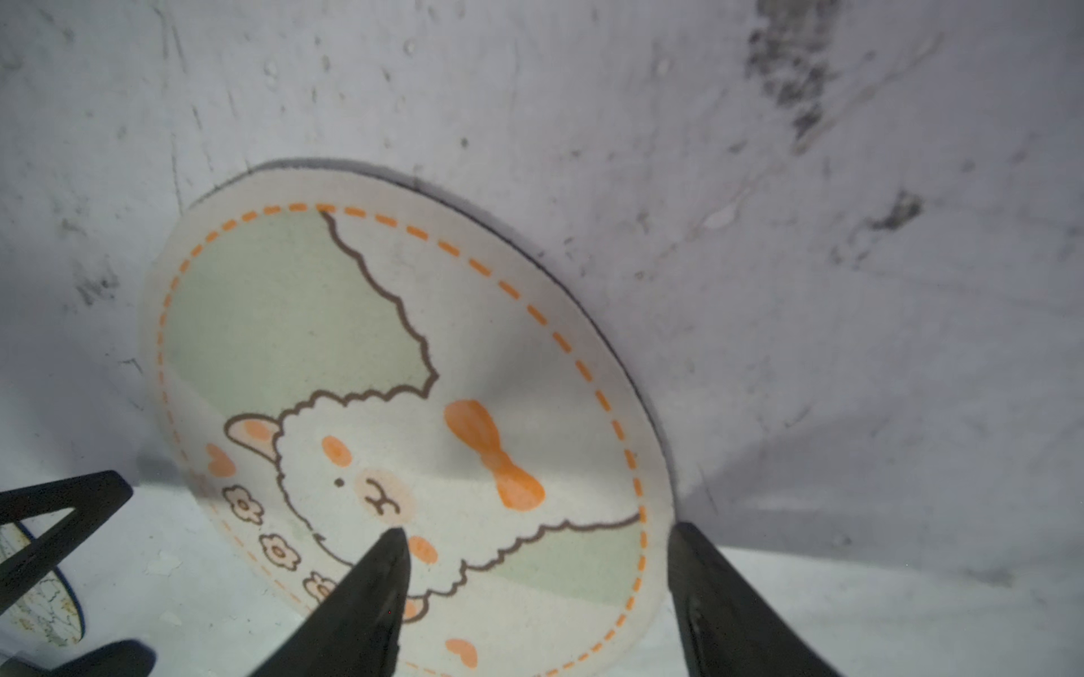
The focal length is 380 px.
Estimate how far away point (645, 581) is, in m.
0.108
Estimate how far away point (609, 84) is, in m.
0.069
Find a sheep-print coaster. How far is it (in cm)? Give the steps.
Location: (385, 379)
Endpoints: (189, 211), (627, 648)
Apparent size = √((627 - 189)² + (648 - 211)²) = 619 px
True size ≈ 17.7 cm
Distance from the camera = focal length · true size / apparent size = 380 · 17.7 / 619 = 10.9 cm
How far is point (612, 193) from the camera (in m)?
0.075
